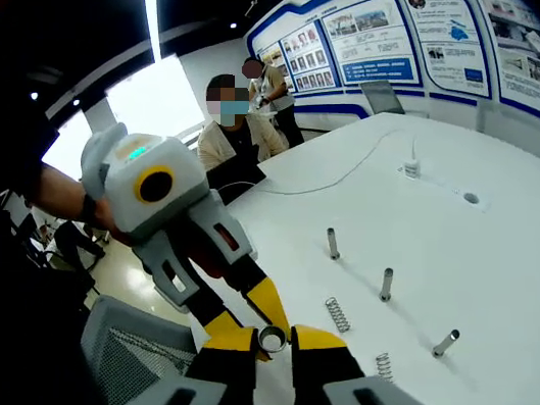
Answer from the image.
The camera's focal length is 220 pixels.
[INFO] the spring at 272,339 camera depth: 123 mm
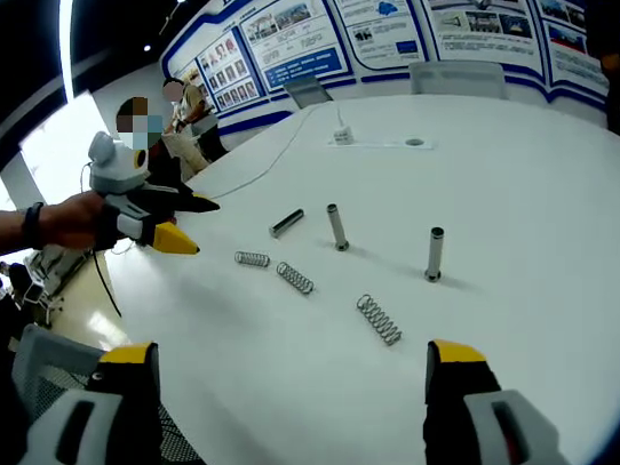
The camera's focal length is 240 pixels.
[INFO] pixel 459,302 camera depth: 183 mm
